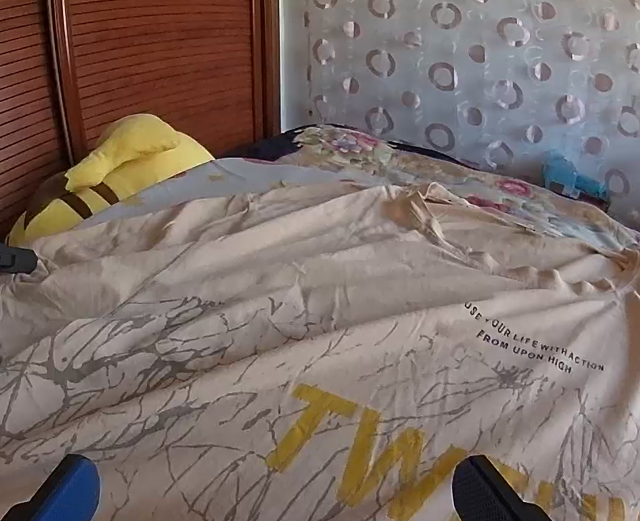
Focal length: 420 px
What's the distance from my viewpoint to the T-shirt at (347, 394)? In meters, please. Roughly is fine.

0.21

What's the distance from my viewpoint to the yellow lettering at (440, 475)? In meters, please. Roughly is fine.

0.17

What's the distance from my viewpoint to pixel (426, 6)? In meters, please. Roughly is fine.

1.70

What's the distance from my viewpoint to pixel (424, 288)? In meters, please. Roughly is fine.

0.29

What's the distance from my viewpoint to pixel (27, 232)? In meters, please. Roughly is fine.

0.54

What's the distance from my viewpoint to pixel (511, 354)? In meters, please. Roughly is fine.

0.24

